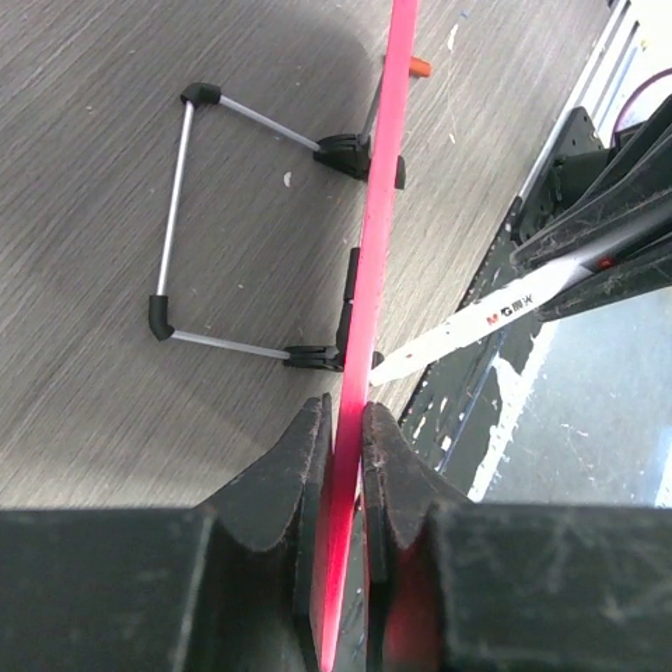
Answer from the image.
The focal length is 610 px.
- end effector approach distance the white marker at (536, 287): 1.6 inches
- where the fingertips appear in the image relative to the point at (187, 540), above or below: Above
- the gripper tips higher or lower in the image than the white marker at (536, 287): Lower
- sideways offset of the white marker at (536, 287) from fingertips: Right by 2.2 inches
